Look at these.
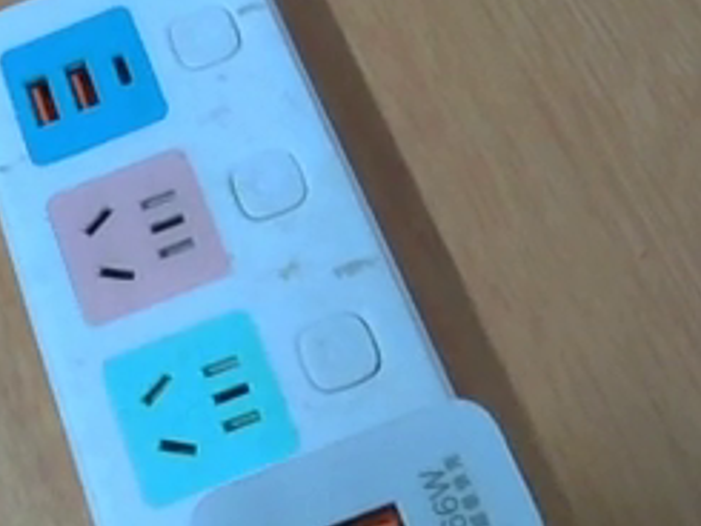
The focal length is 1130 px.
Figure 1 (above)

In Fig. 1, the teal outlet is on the left.
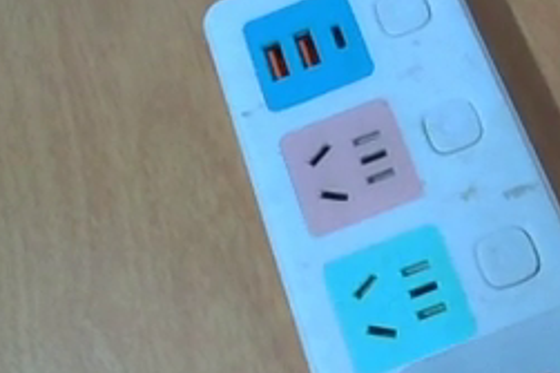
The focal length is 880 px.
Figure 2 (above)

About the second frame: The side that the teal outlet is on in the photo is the right.
